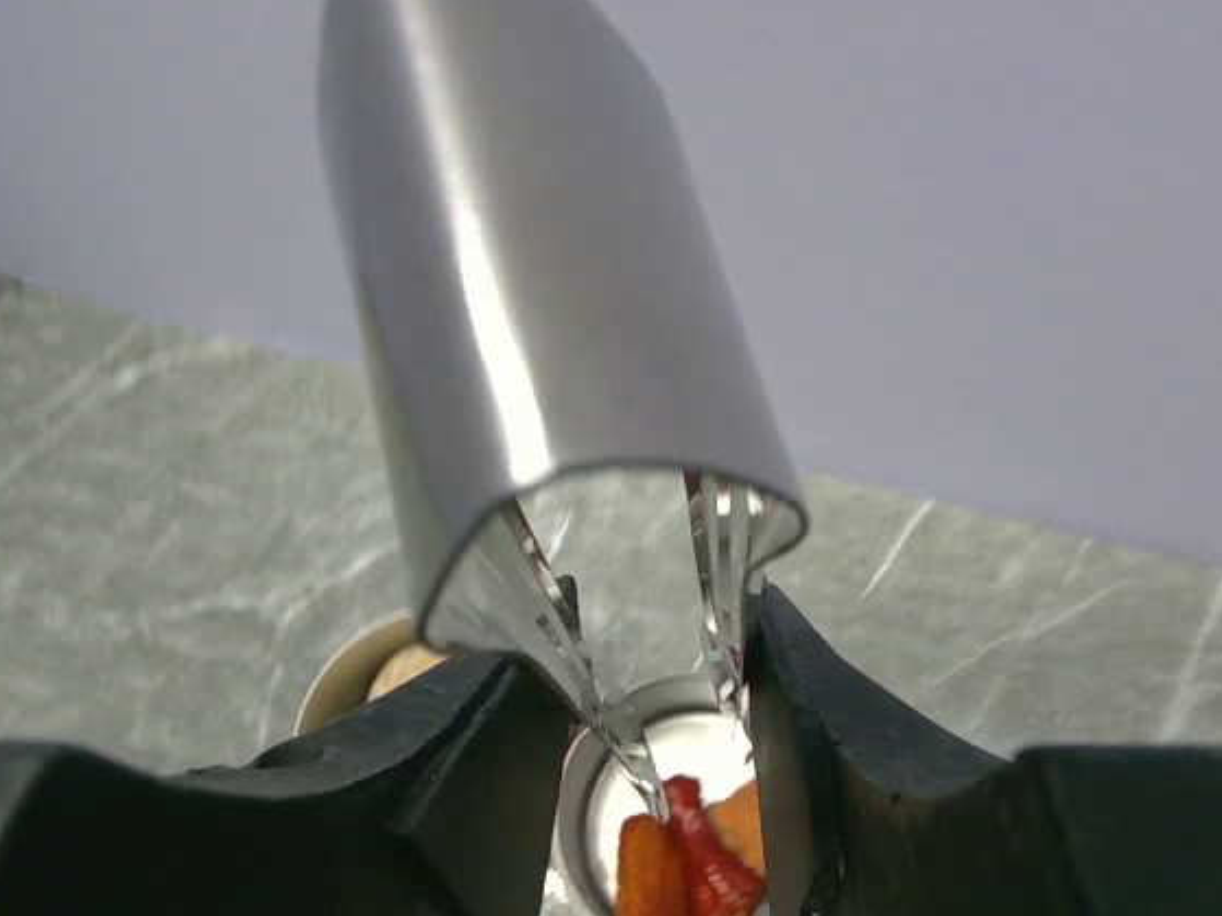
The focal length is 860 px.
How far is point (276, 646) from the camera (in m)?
0.441
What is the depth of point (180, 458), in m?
0.503
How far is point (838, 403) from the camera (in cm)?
41.9
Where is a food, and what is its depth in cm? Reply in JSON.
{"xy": [652, 884], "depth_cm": 31.7}
